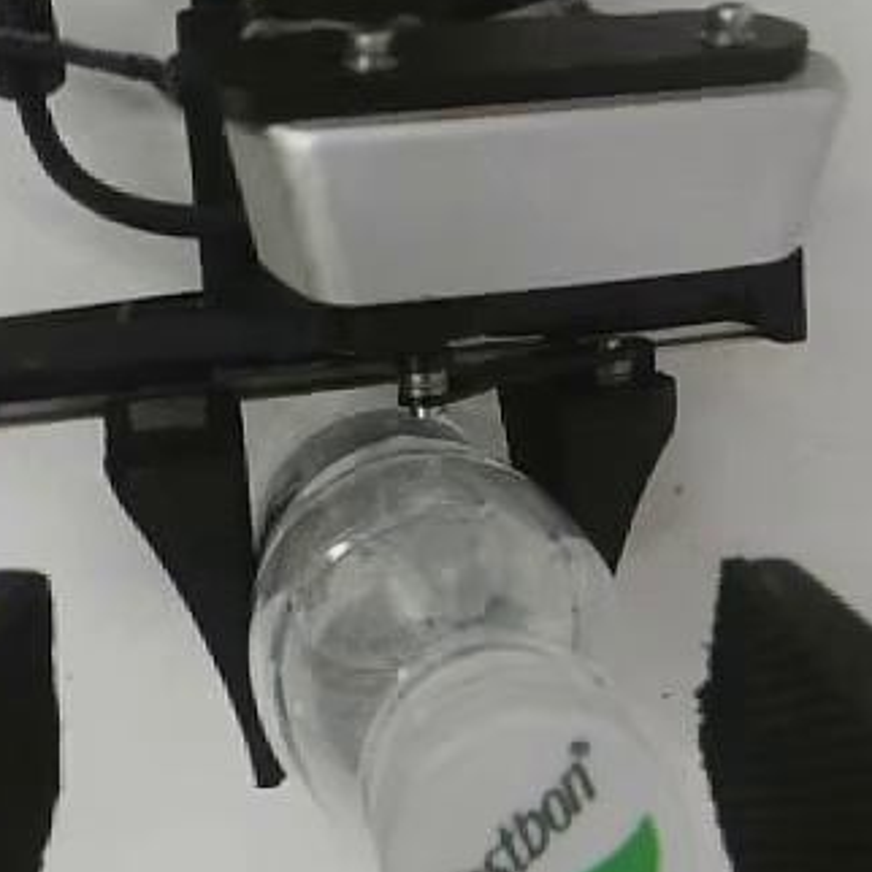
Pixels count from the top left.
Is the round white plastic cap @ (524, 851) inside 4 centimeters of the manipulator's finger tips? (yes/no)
yes
